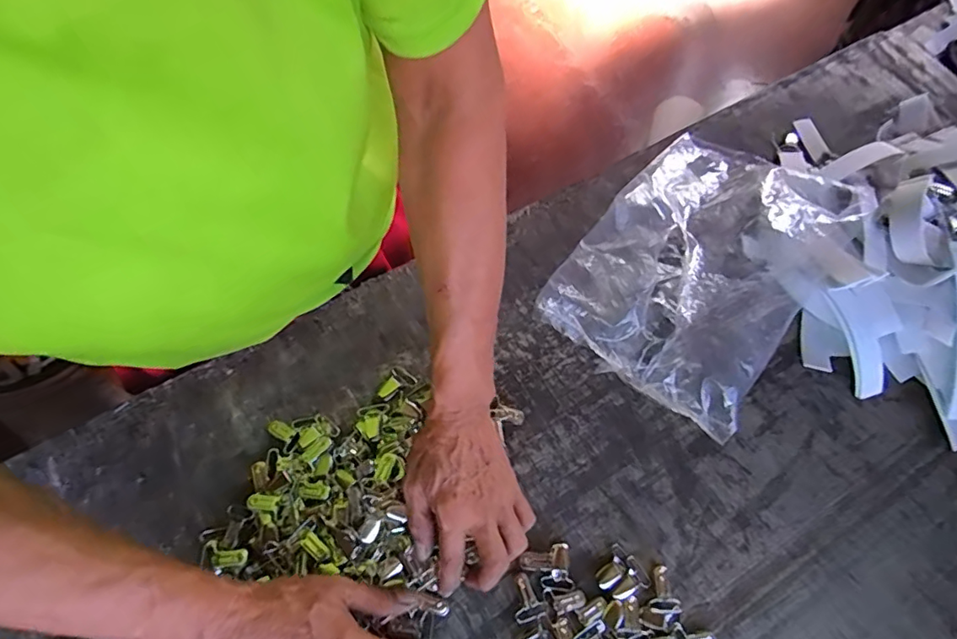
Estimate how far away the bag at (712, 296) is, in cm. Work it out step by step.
Opposite edges: (765, 159), (631, 386)
True span ≈ 25.5 cm
Apparent span = sqrt((765 - 631)^2 + (386 - 159)^2) = 264 px
Focal length ≈ 530 px
Distance from the camera = focal length * true span / apparent span = 530 * 25.5 / 264 = 51.2 cm
